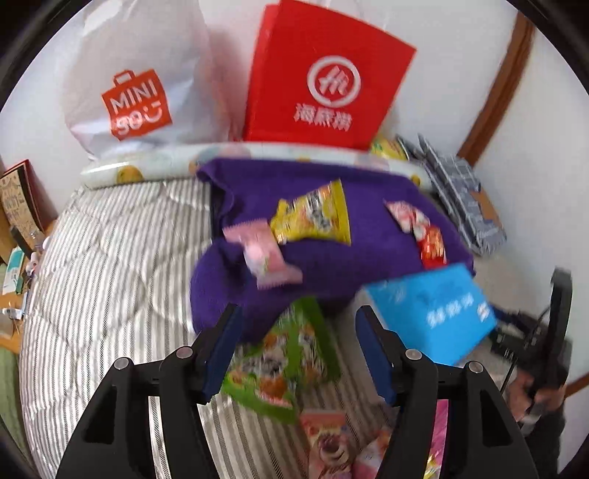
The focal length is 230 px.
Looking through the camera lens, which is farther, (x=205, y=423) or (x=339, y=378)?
(x=339, y=378)

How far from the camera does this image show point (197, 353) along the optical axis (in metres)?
0.072

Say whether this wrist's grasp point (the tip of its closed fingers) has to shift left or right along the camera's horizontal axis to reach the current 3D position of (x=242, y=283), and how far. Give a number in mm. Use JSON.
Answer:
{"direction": "left", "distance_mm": 44}

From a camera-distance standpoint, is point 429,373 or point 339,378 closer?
point 429,373

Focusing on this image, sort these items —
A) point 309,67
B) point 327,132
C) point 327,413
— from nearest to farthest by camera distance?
point 327,413, point 309,67, point 327,132

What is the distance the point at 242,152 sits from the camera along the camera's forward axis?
0.270m

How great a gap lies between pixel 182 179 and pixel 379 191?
1.001 ft

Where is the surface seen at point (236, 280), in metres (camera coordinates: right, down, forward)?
(-0.048, 0.023, 0.170)

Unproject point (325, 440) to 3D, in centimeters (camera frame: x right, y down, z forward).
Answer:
(1.7, 12.2, 10.7)

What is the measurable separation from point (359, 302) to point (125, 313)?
19.5 cm

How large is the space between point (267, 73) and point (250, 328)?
31.4 centimetres

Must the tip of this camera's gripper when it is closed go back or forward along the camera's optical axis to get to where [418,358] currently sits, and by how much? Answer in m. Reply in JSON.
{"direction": "back", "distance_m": 0.063}

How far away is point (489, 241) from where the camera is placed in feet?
1.149

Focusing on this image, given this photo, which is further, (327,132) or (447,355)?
(327,132)

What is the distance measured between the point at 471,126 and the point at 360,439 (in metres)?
0.841

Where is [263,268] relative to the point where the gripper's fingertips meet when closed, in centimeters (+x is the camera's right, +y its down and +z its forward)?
(-2.7, -2.0, 4.6)

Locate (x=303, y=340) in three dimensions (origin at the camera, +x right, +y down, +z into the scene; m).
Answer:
(0.003, 0.055, 0.130)

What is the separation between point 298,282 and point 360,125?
0.986ft

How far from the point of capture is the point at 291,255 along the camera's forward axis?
0.226 metres

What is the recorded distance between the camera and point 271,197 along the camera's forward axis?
0.280 metres

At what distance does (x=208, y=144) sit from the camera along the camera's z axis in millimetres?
260

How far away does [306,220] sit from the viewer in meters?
0.216

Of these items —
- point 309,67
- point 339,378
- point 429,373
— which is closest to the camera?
point 429,373

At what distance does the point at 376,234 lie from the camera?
0.281 m

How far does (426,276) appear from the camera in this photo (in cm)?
17.4

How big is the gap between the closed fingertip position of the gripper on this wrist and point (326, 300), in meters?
0.041

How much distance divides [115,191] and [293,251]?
0.257 m
